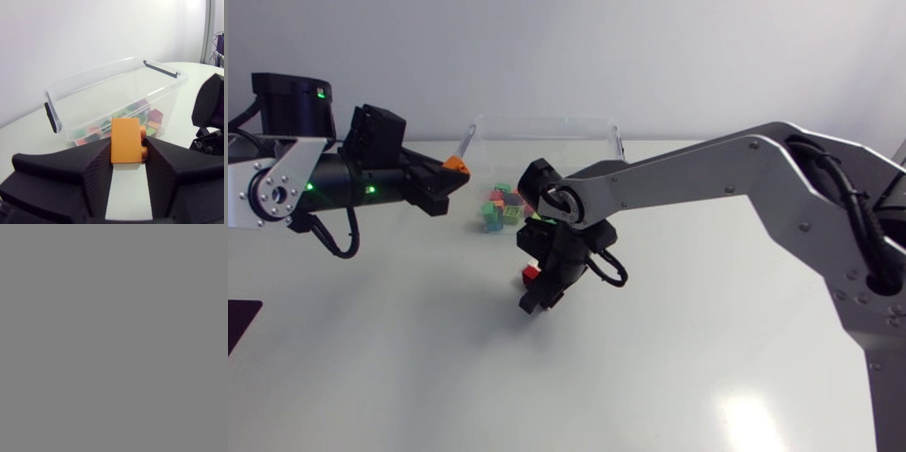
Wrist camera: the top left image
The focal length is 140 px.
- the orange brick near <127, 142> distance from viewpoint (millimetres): 89
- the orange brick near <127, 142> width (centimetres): 2.1
